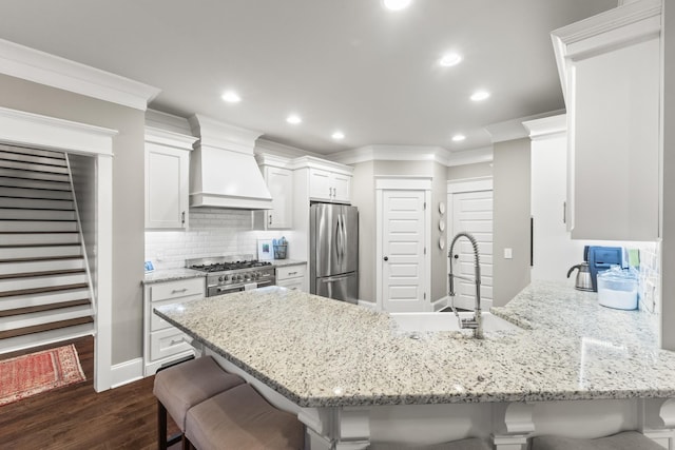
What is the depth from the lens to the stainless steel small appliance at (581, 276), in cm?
225.4
